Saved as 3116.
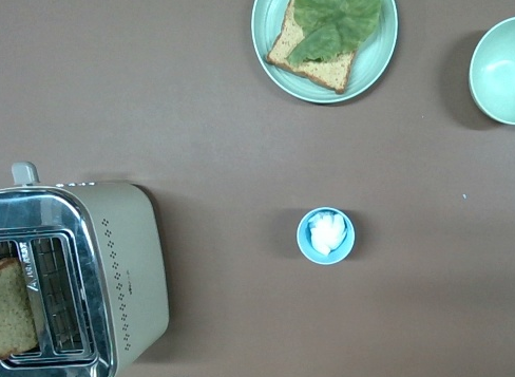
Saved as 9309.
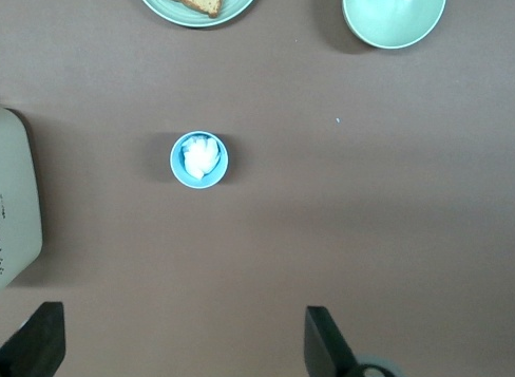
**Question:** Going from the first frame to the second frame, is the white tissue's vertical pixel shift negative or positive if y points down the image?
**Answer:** Negative

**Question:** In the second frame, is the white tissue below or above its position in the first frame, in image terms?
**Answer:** Above

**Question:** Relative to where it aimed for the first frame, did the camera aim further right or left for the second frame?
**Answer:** Right

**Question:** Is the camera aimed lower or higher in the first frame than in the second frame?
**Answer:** Higher

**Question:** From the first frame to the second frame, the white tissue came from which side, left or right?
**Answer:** Right

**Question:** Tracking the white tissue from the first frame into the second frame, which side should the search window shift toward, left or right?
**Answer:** Left

